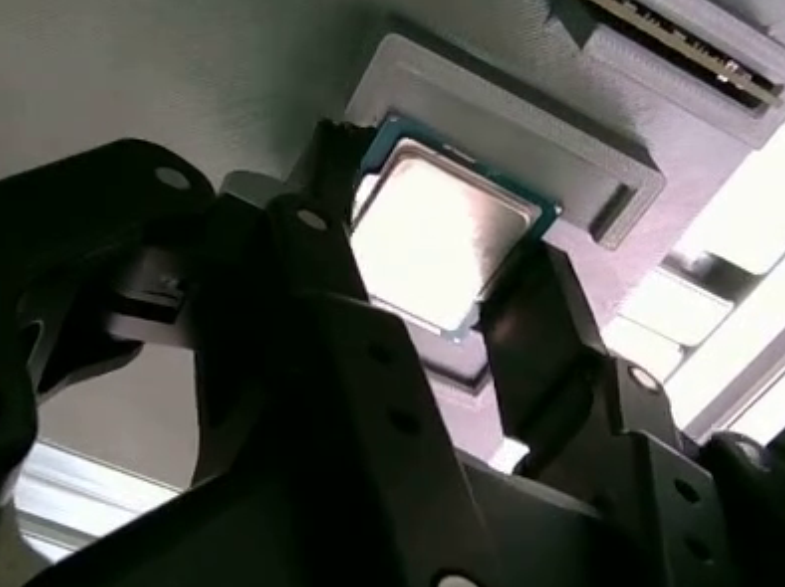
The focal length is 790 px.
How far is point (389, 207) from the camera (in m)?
0.146
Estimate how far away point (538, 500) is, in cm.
9.0
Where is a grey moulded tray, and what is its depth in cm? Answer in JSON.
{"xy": [600, 176], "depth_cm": 14.5}
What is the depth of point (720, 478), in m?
0.108
